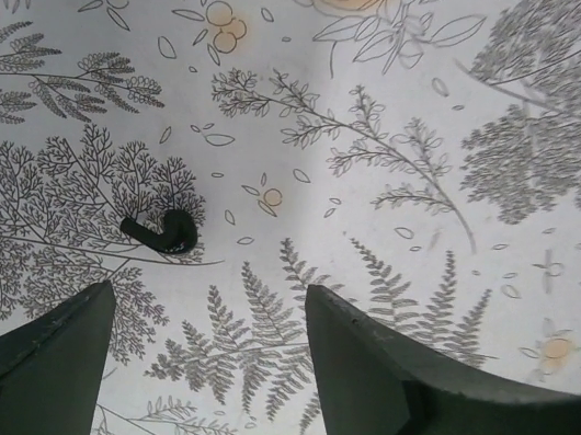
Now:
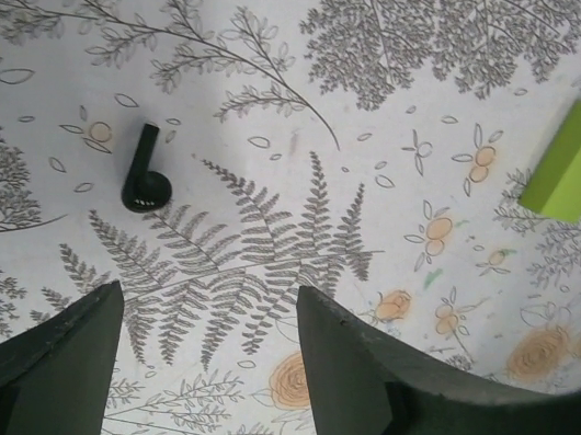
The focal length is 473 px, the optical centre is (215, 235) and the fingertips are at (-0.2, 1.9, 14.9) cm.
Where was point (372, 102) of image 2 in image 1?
[512, 217]
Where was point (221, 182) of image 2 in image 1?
[362, 261]
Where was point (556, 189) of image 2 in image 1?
out of view
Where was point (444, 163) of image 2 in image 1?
[572, 286]
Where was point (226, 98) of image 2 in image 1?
[385, 189]
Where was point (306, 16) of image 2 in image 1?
[469, 135]
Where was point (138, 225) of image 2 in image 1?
[281, 283]
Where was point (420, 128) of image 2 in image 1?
[554, 249]
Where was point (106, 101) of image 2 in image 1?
[285, 173]
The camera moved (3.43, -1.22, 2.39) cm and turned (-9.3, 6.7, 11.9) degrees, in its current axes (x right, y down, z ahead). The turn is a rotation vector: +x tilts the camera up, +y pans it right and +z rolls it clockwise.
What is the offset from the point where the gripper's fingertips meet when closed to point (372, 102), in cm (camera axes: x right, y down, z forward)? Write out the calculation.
Match in image 1: (512, 217)
Lens distortion: small
Corrected for the turn = (512, 217) rotated by (9.3, -6.7, -11.9) degrees = (430, 89)
Shift in x = 430 - 372 = 58 px
Pixels from centre = 430 - 215 = 215 px
Depth = (focal length * move right - pixels from centre * move ahead) / shift = (473 * 3.43 - 215 * 2.39) / 58 = (1622.39 - 513.85) / 58 = 1108.54 / 58 = 19.1 cm
Right of the camera = (x - centre x) * depth / focal length = (372 - 215) * 19.1 / 473 = 6.3 cm
Down from the camera = (y - centre y) * depth / focal length = (102 - 235) * 19.1 / 473 = -5.4 cm
From the fingertips = (right, down, depth) - fingertips = (6.3, -5.4, 19.1) - (-0.2, 1.9, 14.9) = (6.5, -7.3, 4.2) cm
Between the fingers? no
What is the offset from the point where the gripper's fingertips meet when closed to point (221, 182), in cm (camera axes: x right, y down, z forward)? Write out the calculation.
Match in image 1: (362, 261)
Lens distortion: small
Corrected for the turn = (362, 261) rotated by (9.3, -6.7, -11.9) degrees = (299, 160)
Shift in x = 299 - 221 = 78 px
Pixels from centre = 299 - 215 = 84 px
Depth = (focal length * move right - pixels from centre * move ahead) / shift = (473 * 3.43 - 84 * 2.39) / 78 = (1622.39 - 200.76) / 78 = 1421.63 / 78 = 18.2 cm
Right of the camera = (x - centre x) * depth / focal length = (221 - 215) * 18.2 / 473 = 0.2 cm
Down from the camera = (y - centre y) * depth / focal length = (182 - 235) * 18.2 / 473 = -2.0 cm
From the fingertips = (right, down, depth) - fingertips = (0.2, -2.0, 18.2) - (-0.2, 1.9, 14.9) = (0.4, -3.9, 3.3) cm
Between the fingers? no
